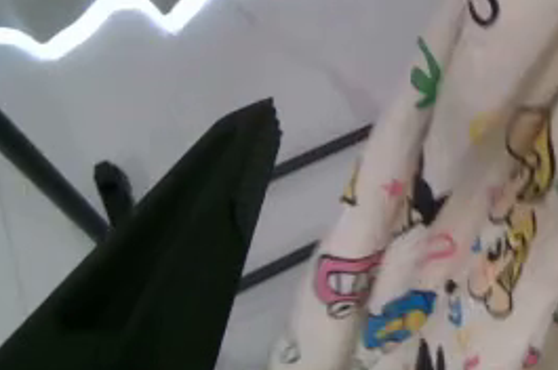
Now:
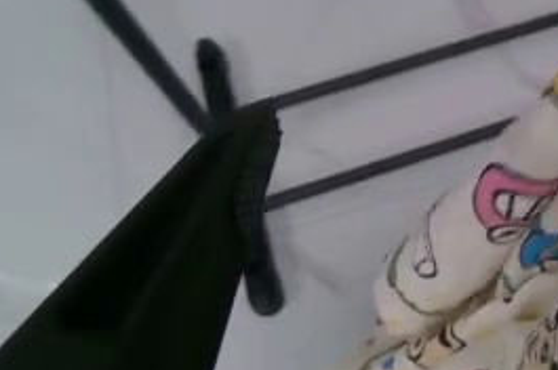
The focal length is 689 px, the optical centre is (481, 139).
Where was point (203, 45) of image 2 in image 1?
[101, 168]
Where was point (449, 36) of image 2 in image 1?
[341, 127]
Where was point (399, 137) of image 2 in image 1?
[305, 227]
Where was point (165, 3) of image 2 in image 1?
[56, 130]
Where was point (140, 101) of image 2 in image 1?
[39, 231]
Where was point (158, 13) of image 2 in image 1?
[50, 141]
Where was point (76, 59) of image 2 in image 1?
out of view
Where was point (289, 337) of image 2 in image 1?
out of view
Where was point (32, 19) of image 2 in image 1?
out of view
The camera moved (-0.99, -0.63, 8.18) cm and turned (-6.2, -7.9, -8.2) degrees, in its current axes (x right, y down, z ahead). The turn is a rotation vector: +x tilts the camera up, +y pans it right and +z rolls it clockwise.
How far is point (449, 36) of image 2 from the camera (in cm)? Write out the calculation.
Match in image 1: (341, 127)
Lens distortion: small
With the camera's turn undone = (341, 127) rotated by (6.2, 7.9, 8.2) degrees = (445, 40)
Disparity in x = 445 - 449 = -4 px, too small to triangulate
Estimated depth ≈ 102.3 cm
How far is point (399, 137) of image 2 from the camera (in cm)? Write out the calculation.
Match in image 1: (305, 227)
Lens distortion: small
With the camera's turn undone = (305, 227) rotated by (6.2, 7.9, 8.2) degrees = (399, 132)
Disparity in y = 132 - 137 = -5 px, too small to triangulate
Estimated depth ≈ 95.1 cm
